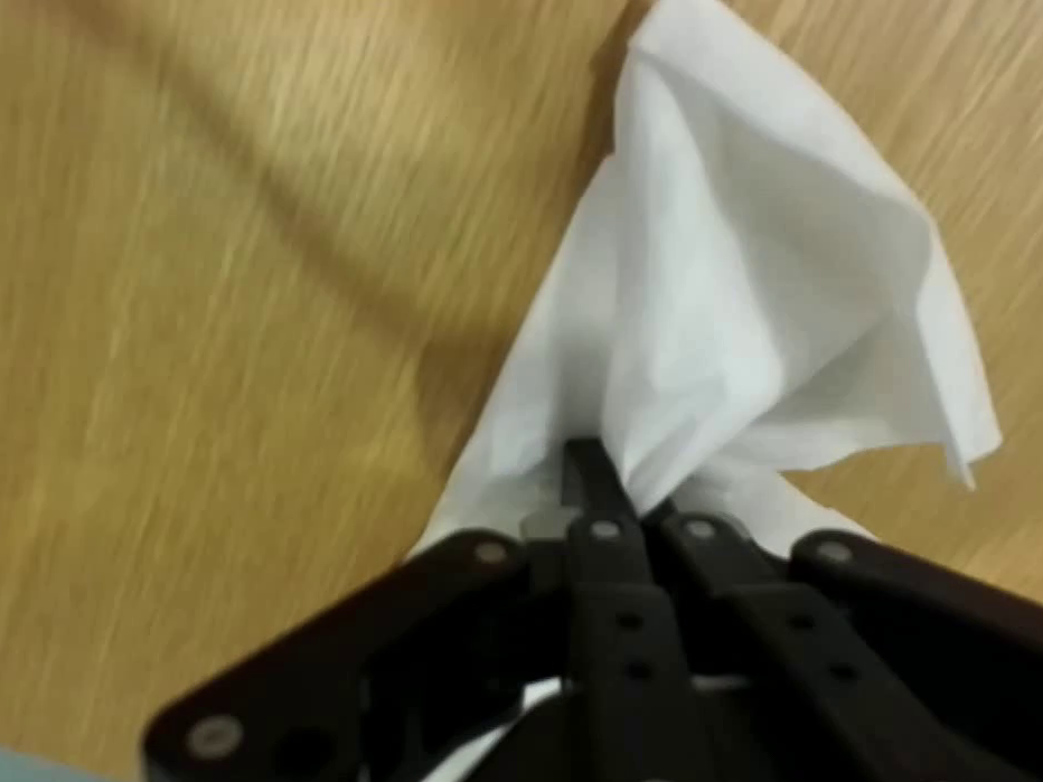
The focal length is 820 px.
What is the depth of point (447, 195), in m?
0.148
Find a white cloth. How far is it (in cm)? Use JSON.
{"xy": [745, 342], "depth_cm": 14.5}
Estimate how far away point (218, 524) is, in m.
0.185
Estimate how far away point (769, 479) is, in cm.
16.0
